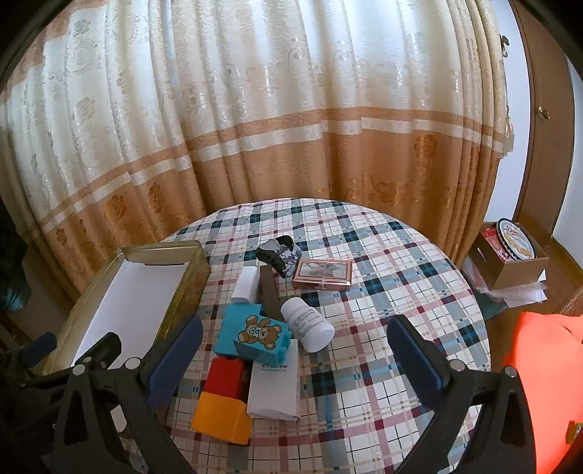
Prompt: If the camera faces along -z, as in OpenGL, which would have the larger z coordinate, the hair clip or the red block at (223, 377)?
Response: the red block

Prompt: Would pulling the tray at (198, 277) to the left bring it closer to the centre of the photo?
Response: no

